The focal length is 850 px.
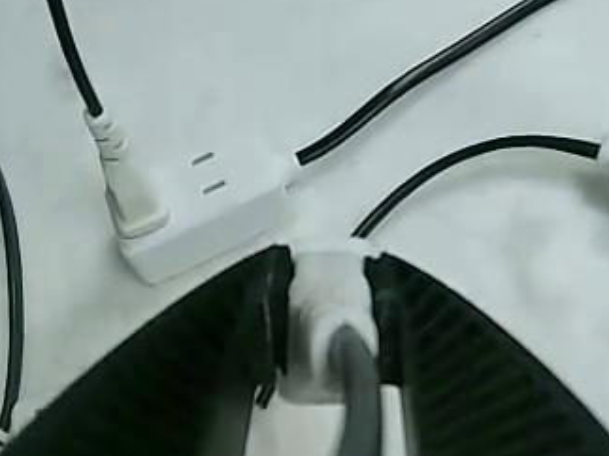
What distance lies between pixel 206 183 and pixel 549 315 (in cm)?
10.2

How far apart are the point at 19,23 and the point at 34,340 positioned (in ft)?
0.459

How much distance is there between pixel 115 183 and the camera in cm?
23.0

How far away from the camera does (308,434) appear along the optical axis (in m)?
0.220

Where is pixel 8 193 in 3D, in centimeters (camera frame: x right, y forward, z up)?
(-9.8, 29.0, 1.2)

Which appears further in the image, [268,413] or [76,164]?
[76,164]

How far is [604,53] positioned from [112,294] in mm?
166

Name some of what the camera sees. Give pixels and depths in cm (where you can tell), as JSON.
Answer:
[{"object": "seated plug", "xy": [129, 195], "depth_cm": 23.3}, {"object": "white plug", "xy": [321, 325]}]

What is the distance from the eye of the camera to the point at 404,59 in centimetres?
27.4

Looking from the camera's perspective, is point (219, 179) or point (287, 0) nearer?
point (219, 179)

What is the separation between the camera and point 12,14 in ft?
1.109

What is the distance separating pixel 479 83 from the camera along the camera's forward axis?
0.862 ft

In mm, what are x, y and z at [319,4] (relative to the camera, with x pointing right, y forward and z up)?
(5, 298, 79)

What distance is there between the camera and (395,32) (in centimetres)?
28.1

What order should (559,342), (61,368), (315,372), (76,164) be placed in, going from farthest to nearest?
(76,164) > (61,368) > (559,342) > (315,372)

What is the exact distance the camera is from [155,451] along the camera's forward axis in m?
0.093

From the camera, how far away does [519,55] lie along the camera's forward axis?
26.4 centimetres

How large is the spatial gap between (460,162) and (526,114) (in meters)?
0.026
